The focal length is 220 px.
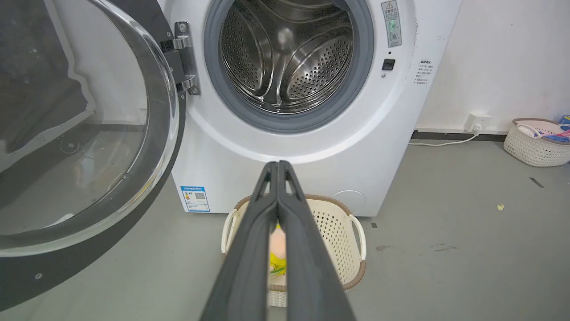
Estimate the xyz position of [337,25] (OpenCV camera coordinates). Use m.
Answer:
(0.185, -0.429, 0.702)

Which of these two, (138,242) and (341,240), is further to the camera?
(138,242)

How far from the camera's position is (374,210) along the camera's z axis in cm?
66.7

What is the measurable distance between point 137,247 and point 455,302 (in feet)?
2.798

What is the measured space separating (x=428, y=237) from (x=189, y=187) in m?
0.735

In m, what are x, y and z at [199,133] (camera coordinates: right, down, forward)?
(-0.193, -0.053, 0.513)

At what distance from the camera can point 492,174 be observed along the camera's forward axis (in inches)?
35.46

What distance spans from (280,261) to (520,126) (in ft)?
4.279

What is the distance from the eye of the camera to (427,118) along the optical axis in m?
1.060

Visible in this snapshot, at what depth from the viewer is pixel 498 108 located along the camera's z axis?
102.4 cm

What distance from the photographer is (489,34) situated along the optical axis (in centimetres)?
83.8

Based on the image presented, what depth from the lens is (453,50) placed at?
0.881 meters

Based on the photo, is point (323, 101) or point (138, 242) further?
point (138, 242)

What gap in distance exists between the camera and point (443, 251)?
0.619m

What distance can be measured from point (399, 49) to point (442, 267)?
0.583 metres

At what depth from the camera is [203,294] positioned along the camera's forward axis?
51.6 cm

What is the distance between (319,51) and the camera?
0.767 m

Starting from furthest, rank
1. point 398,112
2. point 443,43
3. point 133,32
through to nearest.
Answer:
point 398,112 → point 443,43 → point 133,32

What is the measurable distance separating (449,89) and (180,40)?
1132 mm

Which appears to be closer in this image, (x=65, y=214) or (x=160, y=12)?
(x=65, y=214)

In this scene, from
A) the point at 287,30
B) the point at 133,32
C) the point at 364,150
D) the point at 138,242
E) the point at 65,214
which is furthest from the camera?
the point at 287,30

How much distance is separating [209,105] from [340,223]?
436 millimetres

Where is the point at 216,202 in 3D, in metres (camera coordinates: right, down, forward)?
(-0.194, 0.140, 0.648)
